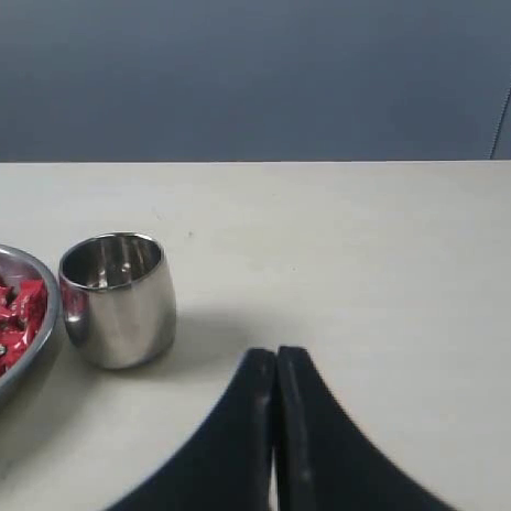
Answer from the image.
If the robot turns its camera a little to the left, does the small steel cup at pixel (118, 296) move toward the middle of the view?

yes

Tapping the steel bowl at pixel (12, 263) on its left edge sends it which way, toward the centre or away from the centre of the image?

toward the centre

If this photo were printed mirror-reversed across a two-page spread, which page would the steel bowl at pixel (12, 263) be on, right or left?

right

